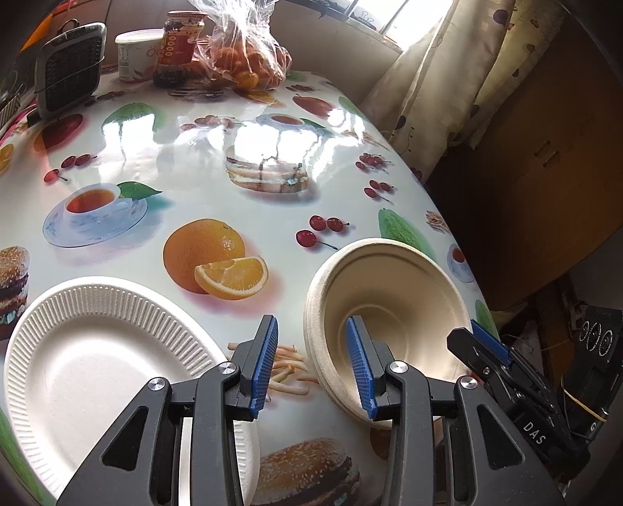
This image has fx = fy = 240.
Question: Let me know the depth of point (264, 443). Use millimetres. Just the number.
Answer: 120

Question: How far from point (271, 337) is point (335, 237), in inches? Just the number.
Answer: 5.8

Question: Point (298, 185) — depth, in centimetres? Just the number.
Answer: 24.9

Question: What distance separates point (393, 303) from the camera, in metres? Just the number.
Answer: 0.183

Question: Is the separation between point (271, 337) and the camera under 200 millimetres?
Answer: yes

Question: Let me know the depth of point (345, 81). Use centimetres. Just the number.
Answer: 59.2

